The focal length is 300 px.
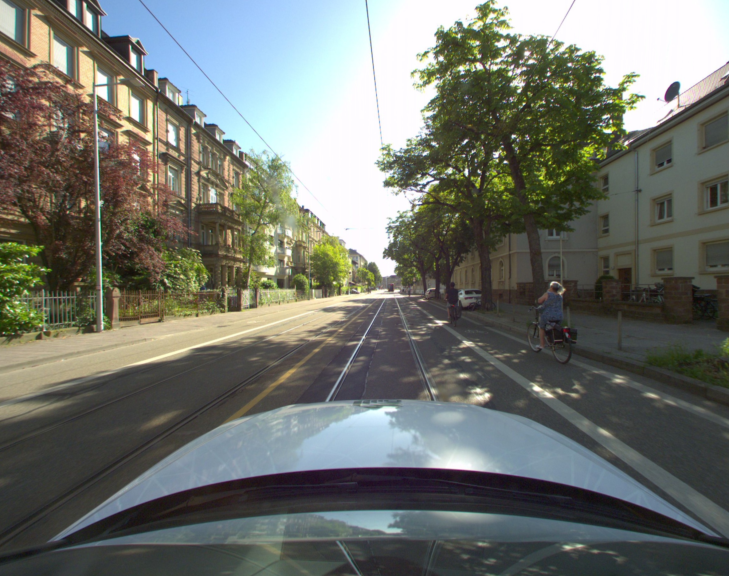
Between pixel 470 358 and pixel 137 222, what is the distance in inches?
626

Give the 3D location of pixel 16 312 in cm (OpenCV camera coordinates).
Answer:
(-962, 67, 855)

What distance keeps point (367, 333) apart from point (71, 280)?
10774mm

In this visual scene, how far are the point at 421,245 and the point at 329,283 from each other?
19508 mm

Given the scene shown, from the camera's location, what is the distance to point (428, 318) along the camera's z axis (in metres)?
15.2

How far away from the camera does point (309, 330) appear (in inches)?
439

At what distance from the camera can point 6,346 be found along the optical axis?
8.32 metres

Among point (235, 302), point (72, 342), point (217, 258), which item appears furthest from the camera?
point (217, 258)

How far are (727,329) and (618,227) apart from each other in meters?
14.7

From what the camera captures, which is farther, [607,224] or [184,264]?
[607,224]

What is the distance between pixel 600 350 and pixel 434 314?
1095 cm

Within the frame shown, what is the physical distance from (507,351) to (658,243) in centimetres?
1723

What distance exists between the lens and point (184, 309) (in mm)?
16025

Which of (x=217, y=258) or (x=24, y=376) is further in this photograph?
(x=217, y=258)

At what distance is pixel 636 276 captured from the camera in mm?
18374

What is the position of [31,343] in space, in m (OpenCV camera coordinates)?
(-9.59, 1.57, 8.90)

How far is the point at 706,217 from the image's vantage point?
1421cm

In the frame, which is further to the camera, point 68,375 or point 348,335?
point 348,335

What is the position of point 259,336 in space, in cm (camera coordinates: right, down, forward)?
(-354, 161, 1015)

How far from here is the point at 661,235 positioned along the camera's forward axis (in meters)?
16.6

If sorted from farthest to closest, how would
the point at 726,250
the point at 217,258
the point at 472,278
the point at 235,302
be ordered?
the point at 472,278, the point at 217,258, the point at 235,302, the point at 726,250

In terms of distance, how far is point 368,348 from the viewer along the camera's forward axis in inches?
302

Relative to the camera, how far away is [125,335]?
10.5 metres
